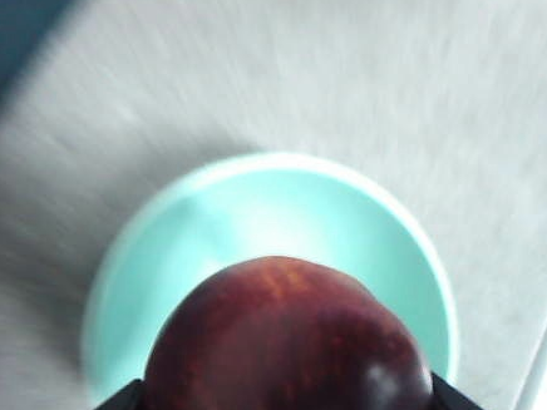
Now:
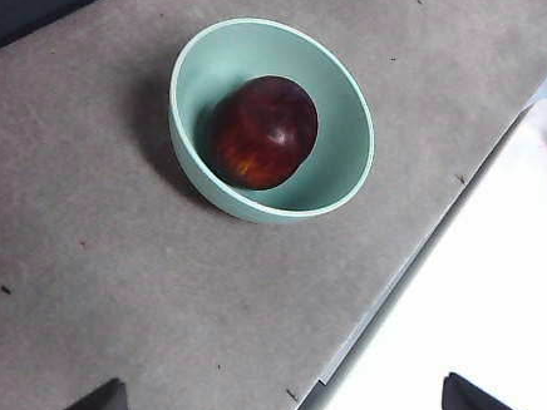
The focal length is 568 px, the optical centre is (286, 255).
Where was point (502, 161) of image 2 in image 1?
out of view
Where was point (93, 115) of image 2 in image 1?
[13, 369]
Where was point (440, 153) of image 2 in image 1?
[545, 183]
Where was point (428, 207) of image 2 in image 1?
[541, 284]
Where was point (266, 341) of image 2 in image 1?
out of view
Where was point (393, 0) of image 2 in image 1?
out of view
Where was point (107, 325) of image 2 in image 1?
out of view
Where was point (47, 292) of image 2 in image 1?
out of view
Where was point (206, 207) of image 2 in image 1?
out of view
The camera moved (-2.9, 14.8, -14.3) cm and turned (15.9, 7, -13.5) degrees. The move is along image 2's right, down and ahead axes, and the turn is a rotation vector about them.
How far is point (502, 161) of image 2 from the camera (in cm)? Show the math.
Same point in image 1: out of view, so can't triangulate
Estimated depth ≈ 46.2 cm
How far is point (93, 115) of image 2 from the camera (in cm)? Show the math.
Same point in image 1: (13, 369)
Lens distortion: small
Without the rotation = (13, 369) rotated by (-15.9, -7, 13.5) degrees = (-151, 471)
Shift in y = 471 - 115 = 356 px
Pixels from centre = 471 - 255 = 216 px
Depth = (focal length × move down - pixels from centre × move ahead) / shift = (568 × 14.8 - 216 × (-14.3)) / 356 = (8406.4 - (-3088.8)) / 356 = 11495.2 / 356 = 32.3 cm
